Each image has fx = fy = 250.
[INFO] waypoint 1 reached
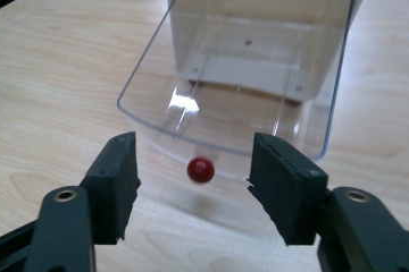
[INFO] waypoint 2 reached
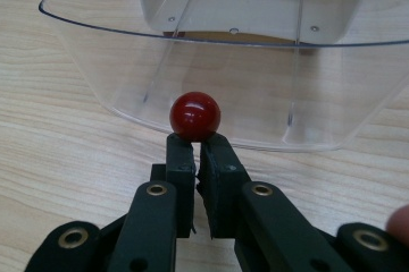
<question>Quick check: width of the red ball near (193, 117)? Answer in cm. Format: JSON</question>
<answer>{"answer_cm": 1.9}</answer>
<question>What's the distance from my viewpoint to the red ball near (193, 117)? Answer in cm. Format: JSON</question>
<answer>{"answer_cm": 9.3}</answer>
